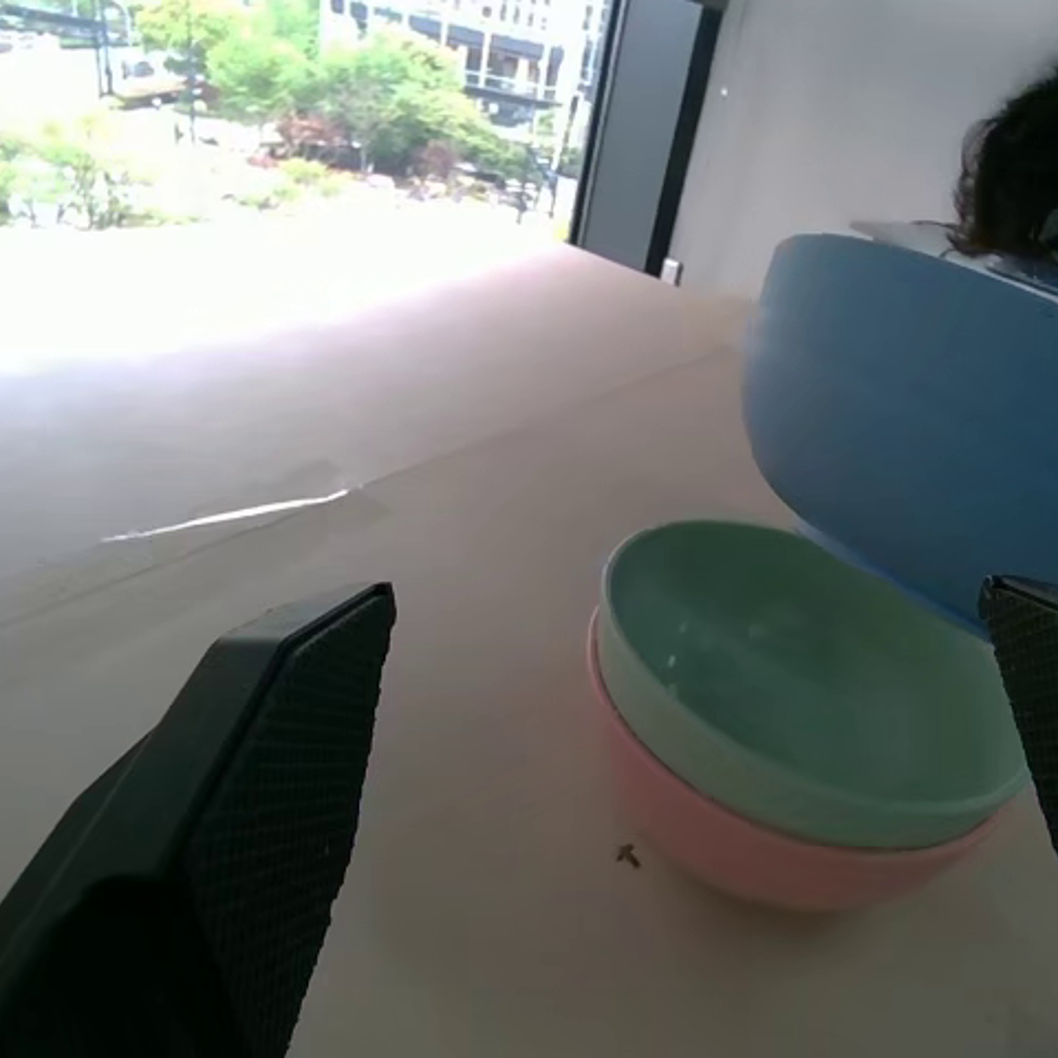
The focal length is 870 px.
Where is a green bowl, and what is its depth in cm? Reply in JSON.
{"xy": [799, 686], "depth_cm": 30.6}
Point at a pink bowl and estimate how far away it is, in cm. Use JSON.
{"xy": [735, 834], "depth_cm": 21.7}
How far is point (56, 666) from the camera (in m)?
0.278
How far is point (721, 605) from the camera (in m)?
0.313
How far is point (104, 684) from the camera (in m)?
0.276
